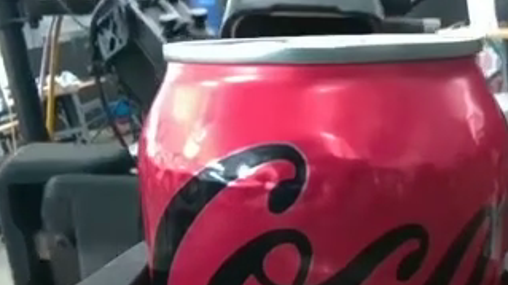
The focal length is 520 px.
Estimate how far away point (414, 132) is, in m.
0.067
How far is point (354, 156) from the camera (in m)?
0.066
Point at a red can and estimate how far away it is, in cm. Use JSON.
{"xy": [327, 147], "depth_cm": 6.6}
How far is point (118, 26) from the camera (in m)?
0.437
